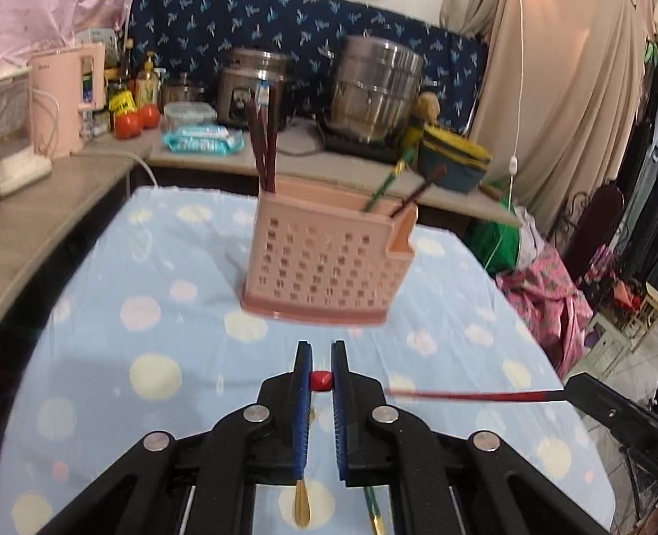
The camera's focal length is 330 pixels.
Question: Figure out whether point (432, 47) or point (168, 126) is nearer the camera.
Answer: point (168, 126)

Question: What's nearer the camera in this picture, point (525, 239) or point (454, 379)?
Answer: point (454, 379)

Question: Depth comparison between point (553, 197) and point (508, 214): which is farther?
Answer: point (553, 197)

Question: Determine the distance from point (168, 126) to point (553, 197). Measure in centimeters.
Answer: 152

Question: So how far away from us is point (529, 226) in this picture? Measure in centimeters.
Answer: 113

